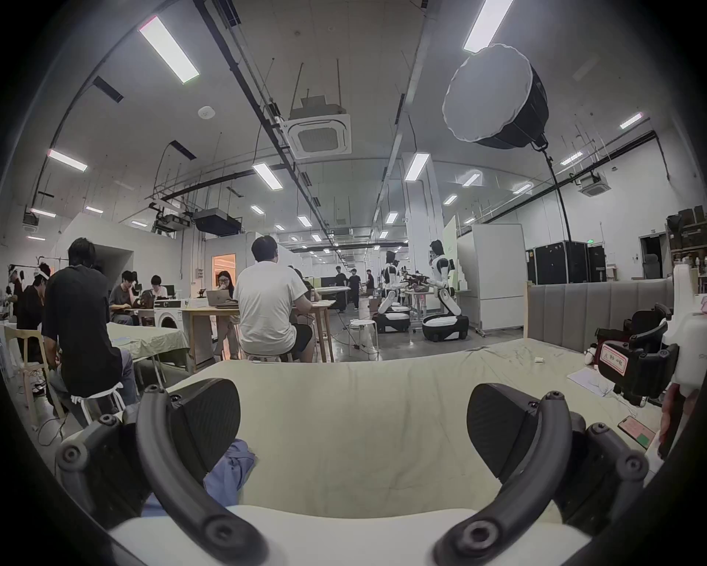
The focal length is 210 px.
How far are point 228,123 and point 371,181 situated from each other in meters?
5.120

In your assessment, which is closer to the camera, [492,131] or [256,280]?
[492,131]

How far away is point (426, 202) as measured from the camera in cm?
590.3

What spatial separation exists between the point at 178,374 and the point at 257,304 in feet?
4.912

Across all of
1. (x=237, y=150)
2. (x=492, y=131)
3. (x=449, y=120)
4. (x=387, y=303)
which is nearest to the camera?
(x=492, y=131)

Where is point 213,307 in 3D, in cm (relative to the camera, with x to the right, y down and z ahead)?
(-152.1, 26.0, 193.3)

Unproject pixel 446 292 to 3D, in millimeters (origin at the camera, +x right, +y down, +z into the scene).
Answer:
(1411, 126, 3012)

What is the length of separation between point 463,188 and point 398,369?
8.206 meters

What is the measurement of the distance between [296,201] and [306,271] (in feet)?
9.270

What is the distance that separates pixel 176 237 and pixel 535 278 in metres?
10.752

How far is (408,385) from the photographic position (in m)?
0.767

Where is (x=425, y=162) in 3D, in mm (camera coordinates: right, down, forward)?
(1483, -2532, 3763)

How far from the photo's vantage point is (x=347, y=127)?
2568 millimetres

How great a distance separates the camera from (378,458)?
0.381 metres

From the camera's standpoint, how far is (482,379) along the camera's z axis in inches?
27.50

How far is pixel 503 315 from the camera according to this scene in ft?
9.255

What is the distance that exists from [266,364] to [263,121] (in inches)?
137.16

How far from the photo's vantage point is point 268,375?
928 millimetres

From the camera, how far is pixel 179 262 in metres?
5.786

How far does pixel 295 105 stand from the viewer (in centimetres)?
358.6

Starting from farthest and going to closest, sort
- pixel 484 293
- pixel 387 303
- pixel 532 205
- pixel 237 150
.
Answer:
pixel 532 205 > pixel 237 150 > pixel 387 303 > pixel 484 293

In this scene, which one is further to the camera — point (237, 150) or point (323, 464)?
point (237, 150)

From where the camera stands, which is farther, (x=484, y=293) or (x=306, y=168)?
(x=306, y=168)
